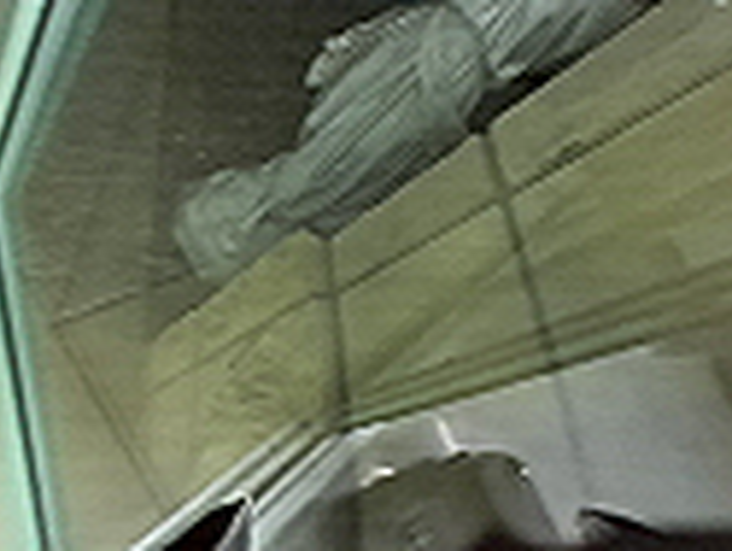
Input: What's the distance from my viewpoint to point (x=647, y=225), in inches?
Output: 11.3in
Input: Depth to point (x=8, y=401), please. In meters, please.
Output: 0.938m
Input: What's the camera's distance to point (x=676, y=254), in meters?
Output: 0.272m
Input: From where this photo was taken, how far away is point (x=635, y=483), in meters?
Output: 0.248m
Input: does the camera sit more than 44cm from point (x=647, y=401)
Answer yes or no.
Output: No
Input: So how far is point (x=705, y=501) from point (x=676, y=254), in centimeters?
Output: 11.5cm
